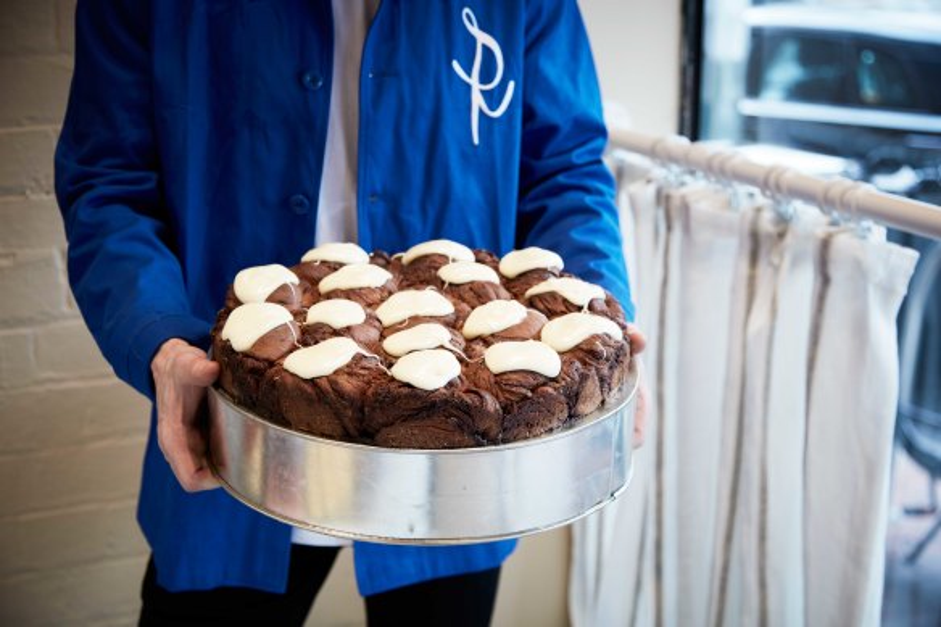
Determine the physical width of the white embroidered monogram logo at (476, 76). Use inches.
2.3 inches.
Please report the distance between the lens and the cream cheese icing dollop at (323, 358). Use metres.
1.448 metres.
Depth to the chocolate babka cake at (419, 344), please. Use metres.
1.480 metres.
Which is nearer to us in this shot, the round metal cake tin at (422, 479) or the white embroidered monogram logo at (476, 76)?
The round metal cake tin.
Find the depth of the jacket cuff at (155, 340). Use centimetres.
158.1 centimetres.
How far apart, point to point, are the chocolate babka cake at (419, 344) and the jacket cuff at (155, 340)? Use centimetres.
26.7 centimetres.
